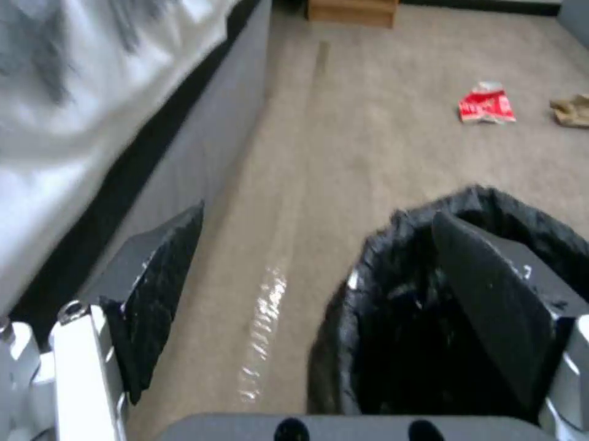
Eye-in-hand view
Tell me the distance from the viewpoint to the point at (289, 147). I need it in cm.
80.9 cm
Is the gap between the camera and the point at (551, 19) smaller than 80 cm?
no
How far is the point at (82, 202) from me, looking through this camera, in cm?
27.6 cm
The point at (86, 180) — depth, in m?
0.270 m
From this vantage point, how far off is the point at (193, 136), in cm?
53.4 cm
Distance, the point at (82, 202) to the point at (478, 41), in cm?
152.8 cm
